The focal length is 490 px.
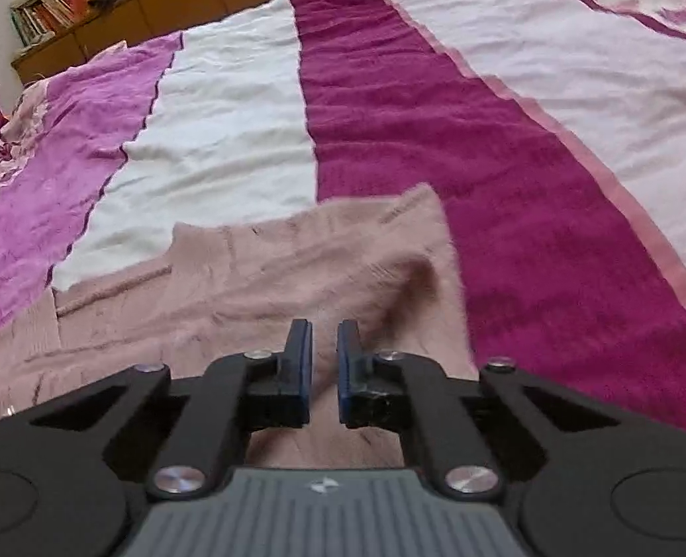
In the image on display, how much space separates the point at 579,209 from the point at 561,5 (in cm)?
44.3

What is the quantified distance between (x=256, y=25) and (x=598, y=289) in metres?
0.939

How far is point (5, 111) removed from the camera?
200.0 centimetres

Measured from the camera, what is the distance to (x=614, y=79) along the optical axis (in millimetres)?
347

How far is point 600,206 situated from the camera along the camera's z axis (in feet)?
0.850

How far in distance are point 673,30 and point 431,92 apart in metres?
0.275

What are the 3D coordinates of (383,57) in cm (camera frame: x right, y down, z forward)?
(5.6, -29.3, 61.2)

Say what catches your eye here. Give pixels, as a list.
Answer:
- sweater (263, 292)

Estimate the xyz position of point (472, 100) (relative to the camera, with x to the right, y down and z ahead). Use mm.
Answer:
(121, -161, 424)

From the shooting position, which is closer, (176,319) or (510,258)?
(510,258)

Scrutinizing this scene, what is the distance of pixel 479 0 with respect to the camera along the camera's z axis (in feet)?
2.199

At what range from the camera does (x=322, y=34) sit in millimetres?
797

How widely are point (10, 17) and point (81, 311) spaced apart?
281.7 cm

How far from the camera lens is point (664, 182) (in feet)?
0.821

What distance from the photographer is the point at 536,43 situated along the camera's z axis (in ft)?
1.540

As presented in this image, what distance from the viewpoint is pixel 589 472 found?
5.7 cm

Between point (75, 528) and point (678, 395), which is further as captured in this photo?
point (678, 395)

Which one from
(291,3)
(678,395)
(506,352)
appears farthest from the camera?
(291,3)
